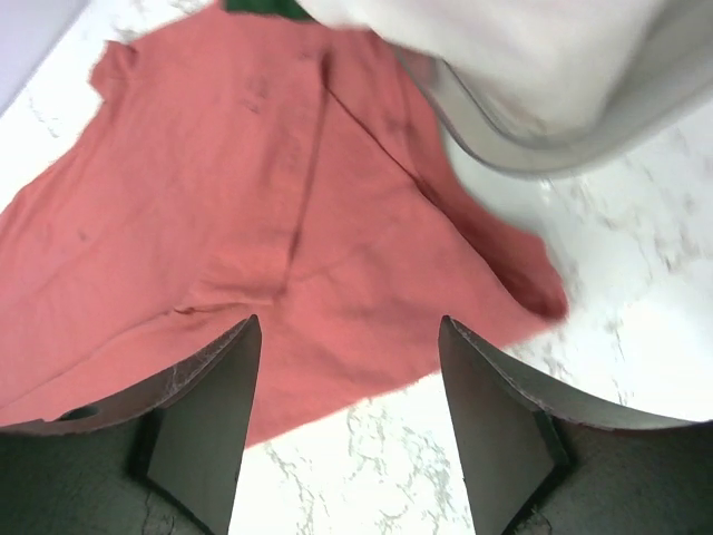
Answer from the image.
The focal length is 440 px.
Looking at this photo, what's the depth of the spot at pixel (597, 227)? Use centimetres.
22.9 cm or so.
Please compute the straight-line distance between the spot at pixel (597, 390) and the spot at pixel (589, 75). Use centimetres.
Close to 15.6 cm.
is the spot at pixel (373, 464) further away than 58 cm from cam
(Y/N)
N
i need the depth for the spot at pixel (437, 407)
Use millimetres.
I'd say 266 mm.
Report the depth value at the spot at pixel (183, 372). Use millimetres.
About 98 mm from the camera.
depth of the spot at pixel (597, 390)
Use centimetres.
That's 22.7 cm.
